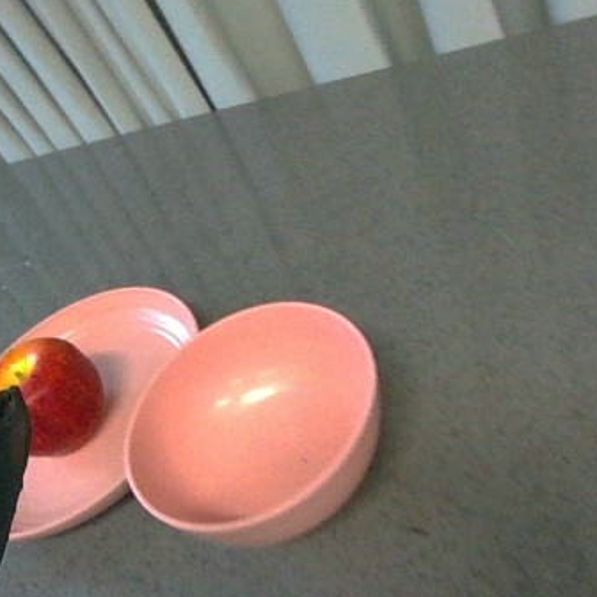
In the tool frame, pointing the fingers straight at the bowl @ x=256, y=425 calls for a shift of 0.1 inches right and 8.6 inches down.
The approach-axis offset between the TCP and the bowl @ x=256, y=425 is 8.6 inches.
